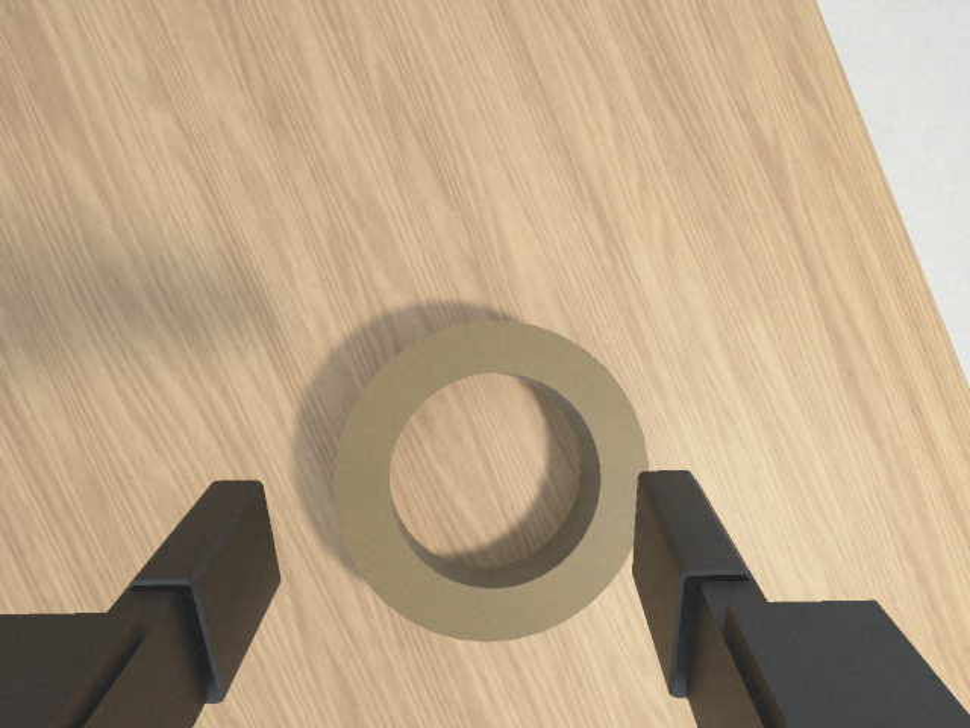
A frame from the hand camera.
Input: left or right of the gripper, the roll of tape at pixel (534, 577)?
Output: Right.
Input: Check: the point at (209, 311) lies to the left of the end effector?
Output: Yes.
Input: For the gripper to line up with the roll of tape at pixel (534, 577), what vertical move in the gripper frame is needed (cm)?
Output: Down: 8.1 centimeters.
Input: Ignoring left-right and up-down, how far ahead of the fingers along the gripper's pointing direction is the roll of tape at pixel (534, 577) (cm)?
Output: 8.3 centimeters.
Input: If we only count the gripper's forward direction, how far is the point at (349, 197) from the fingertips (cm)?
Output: 14.5 centimeters.
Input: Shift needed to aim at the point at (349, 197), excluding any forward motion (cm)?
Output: Left: 4.8 centimeters, up: 4.5 centimeters.
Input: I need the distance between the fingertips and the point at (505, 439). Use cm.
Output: 12.8 centimeters.
